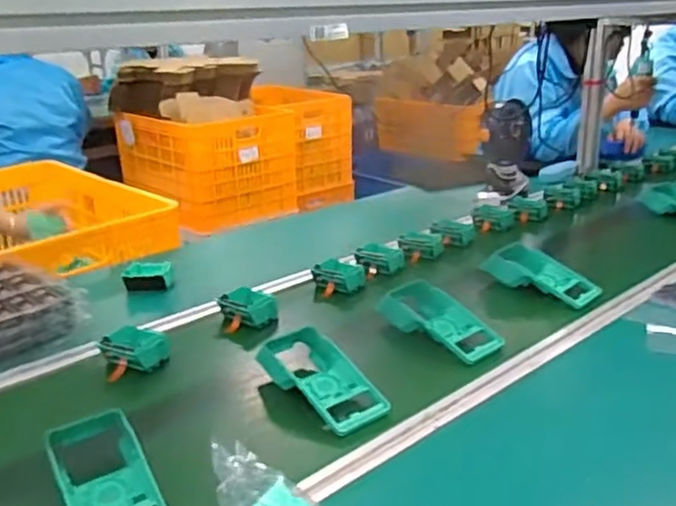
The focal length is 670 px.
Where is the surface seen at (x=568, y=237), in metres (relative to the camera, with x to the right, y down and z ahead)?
(0.622, -0.042, 1.800)

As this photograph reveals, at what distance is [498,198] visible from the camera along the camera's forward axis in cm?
160.1

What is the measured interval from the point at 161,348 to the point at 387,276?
0.454 m

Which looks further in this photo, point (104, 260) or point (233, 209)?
point (233, 209)

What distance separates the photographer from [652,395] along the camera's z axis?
859mm

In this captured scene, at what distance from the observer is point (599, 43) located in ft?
5.639

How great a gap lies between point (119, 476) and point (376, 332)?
0.456 m

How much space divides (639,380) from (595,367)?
0.055m

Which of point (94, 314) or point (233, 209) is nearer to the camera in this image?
point (94, 314)

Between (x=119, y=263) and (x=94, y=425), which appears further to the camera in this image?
(x=119, y=263)

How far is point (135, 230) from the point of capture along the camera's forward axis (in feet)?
4.527

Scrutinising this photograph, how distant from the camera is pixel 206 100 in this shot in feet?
8.556

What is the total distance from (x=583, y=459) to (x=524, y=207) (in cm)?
80.1

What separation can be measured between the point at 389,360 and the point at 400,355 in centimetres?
1.8

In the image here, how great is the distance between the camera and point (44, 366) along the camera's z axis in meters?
0.922

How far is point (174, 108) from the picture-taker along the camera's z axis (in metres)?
2.551

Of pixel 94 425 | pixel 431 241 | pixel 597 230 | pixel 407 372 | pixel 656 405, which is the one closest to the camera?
pixel 94 425

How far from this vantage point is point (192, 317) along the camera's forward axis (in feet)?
3.501

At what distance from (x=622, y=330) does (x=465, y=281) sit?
29.7 cm

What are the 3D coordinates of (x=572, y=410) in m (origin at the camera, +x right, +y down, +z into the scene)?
(0.298, 0.199, 0.849)

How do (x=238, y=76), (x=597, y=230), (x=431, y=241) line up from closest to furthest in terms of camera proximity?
1. (x=431, y=241)
2. (x=597, y=230)
3. (x=238, y=76)

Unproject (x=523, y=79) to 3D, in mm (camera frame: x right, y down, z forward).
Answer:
(586, -548, 2096)

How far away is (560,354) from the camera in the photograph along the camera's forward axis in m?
0.917
